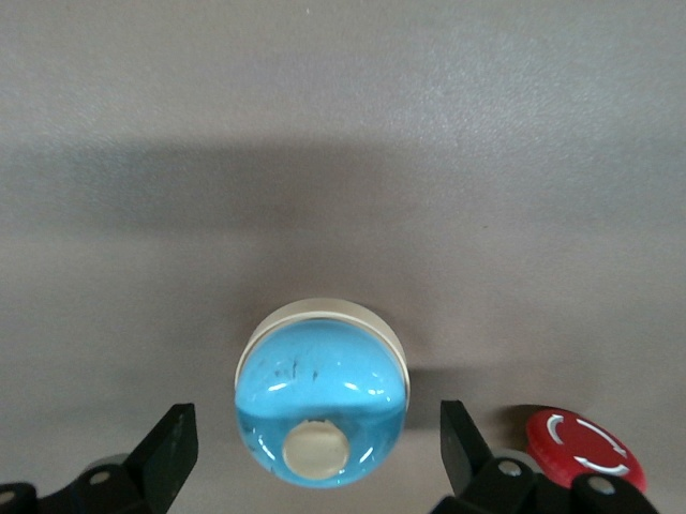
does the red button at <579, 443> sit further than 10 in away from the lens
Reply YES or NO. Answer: NO.
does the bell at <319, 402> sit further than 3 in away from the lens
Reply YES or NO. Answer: YES.
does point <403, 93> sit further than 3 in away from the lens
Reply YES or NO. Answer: YES.
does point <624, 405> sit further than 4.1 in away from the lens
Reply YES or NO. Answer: YES.
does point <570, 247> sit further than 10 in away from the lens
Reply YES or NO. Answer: NO.
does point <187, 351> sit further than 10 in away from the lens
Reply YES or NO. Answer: NO.
